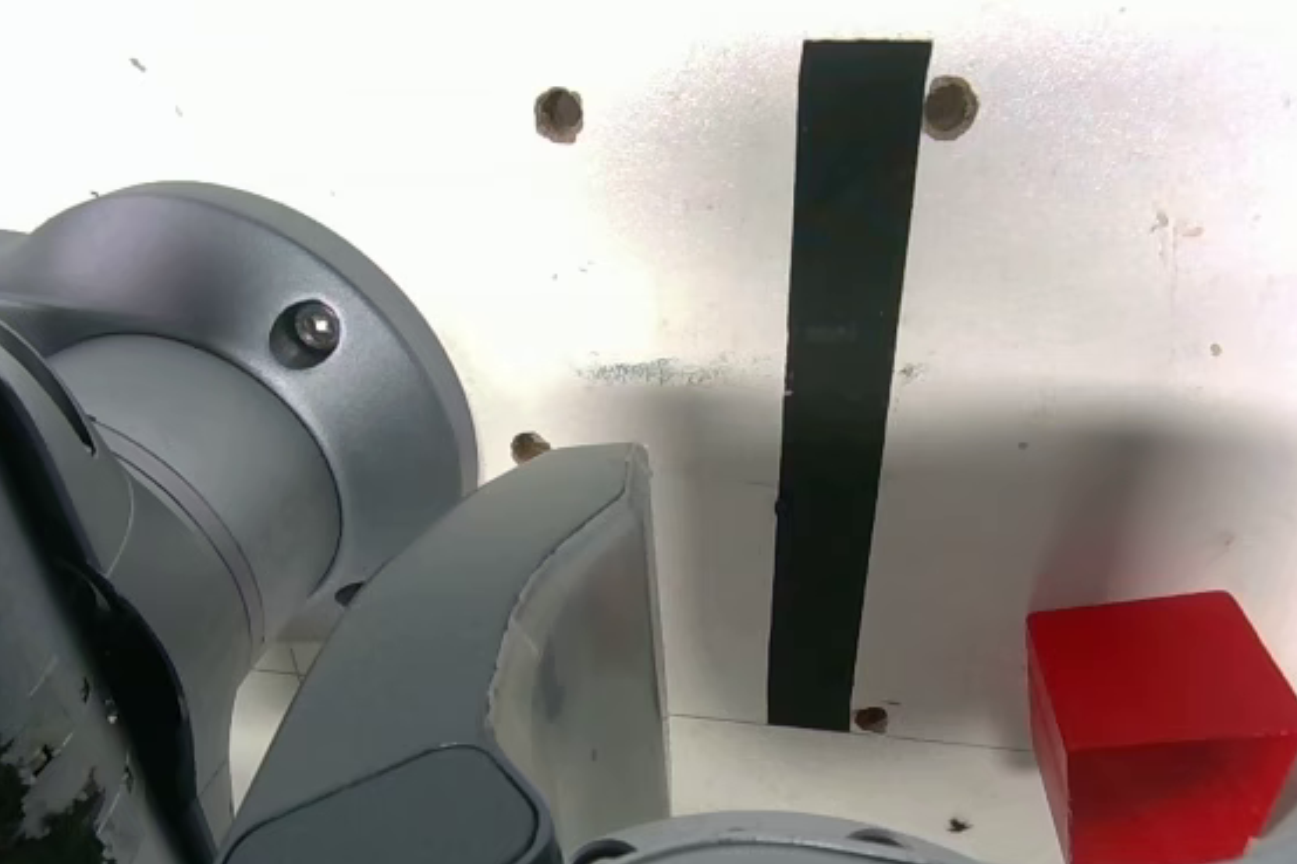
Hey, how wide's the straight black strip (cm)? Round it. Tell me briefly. About 2 cm, judging by the image.
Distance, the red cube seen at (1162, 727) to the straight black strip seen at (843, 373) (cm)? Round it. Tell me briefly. Just about 9 cm.
